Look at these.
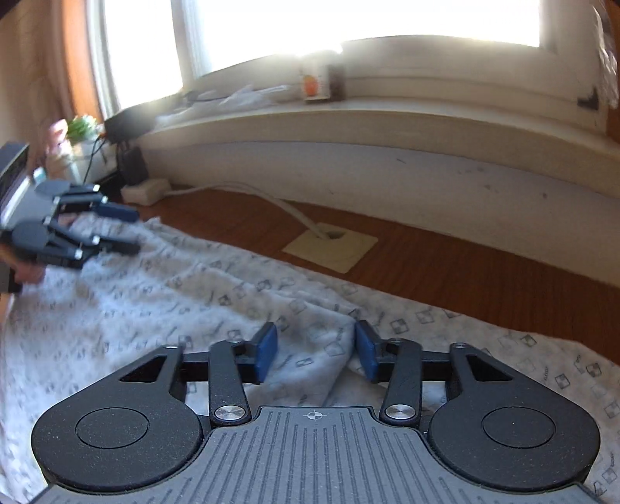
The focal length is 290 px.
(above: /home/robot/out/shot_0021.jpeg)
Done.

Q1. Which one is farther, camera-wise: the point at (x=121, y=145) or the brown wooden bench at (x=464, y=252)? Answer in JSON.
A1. {"answer": "point at (x=121, y=145)"}

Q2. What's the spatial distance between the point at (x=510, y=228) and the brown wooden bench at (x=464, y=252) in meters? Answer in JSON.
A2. {"answer_m": 0.046}

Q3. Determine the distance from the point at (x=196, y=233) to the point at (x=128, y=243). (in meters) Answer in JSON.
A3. {"answer_m": 0.083}

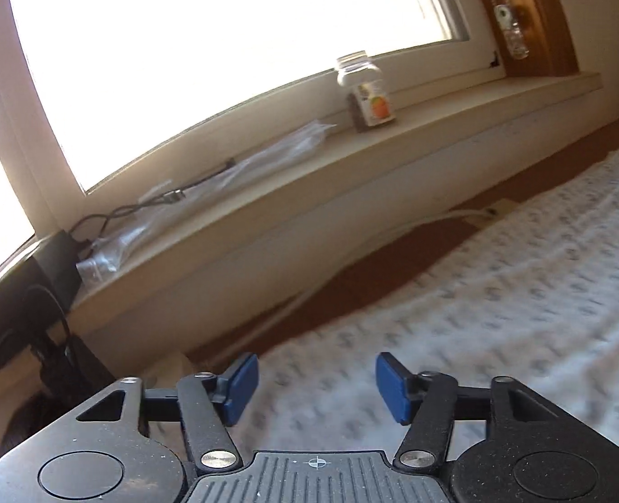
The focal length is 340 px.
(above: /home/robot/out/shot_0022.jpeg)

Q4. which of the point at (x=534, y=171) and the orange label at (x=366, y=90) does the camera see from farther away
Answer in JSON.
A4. {"answer": "point at (x=534, y=171)"}

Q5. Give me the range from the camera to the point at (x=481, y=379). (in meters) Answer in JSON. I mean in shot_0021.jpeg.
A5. {"answer_m": 0.074}

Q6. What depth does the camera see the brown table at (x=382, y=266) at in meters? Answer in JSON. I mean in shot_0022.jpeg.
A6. {"answer_m": 0.310}

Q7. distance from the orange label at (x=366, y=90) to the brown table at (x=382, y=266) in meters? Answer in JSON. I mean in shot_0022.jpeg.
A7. {"answer_m": 0.178}

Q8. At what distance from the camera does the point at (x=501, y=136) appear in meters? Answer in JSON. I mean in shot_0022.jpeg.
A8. {"answer_m": 0.351}

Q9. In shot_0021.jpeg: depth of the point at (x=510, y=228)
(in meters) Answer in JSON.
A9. {"answer_m": 0.203}

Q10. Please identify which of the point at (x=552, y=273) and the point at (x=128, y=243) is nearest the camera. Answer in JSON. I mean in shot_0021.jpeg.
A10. {"answer": "point at (x=552, y=273)"}

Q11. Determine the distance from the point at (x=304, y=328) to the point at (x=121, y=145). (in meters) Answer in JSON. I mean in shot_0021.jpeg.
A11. {"answer_m": 0.507}

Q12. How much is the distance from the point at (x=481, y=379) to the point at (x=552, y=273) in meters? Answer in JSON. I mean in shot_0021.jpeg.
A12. {"answer_m": 0.184}

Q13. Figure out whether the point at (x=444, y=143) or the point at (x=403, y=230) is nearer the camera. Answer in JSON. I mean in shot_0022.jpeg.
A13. {"answer": "point at (x=444, y=143)"}

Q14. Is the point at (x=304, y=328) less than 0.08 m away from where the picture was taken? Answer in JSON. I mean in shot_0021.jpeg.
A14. {"answer": false}

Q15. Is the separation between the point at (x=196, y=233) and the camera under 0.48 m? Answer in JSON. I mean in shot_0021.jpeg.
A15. {"answer": true}

